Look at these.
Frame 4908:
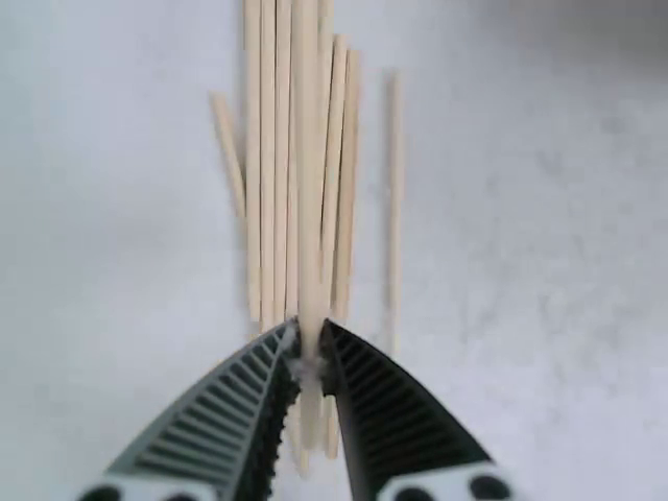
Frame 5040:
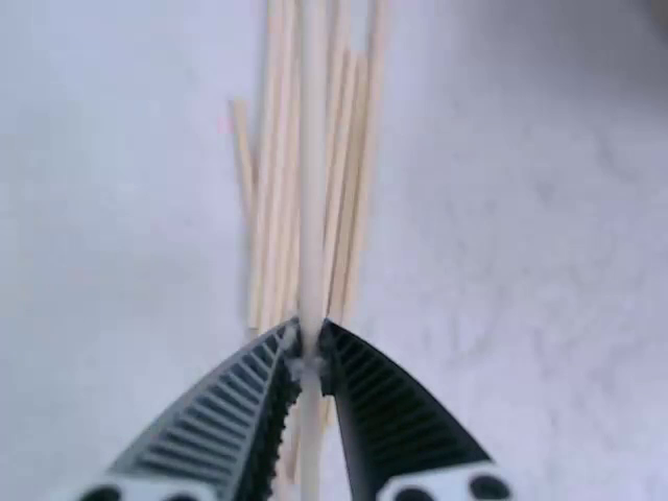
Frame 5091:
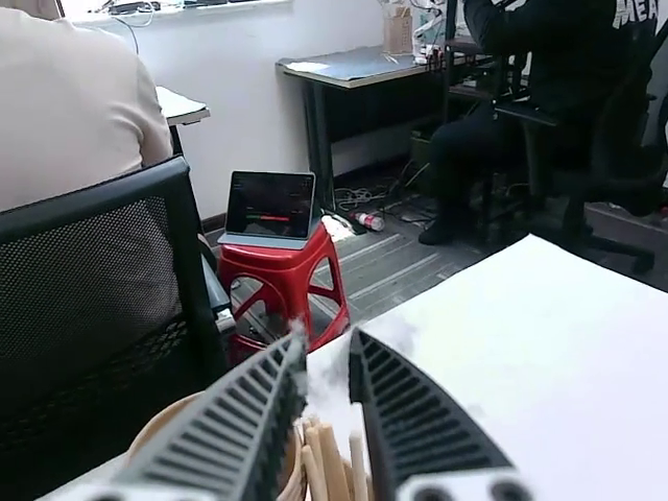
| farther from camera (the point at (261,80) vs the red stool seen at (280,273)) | the point at (261,80) |
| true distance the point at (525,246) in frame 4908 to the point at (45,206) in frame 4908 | 0.22 metres |
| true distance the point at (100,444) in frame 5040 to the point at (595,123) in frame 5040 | 0.28 metres |
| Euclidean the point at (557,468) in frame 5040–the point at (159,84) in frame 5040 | 0.25 metres |
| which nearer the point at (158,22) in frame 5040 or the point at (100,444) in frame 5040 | the point at (158,22) in frame 5040 |
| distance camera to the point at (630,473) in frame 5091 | 0.37 metres |
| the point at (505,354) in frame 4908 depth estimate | 0.23 metres |
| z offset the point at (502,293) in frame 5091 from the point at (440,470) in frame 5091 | 0.44 metres |
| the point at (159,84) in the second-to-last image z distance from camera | 0.19 metres |
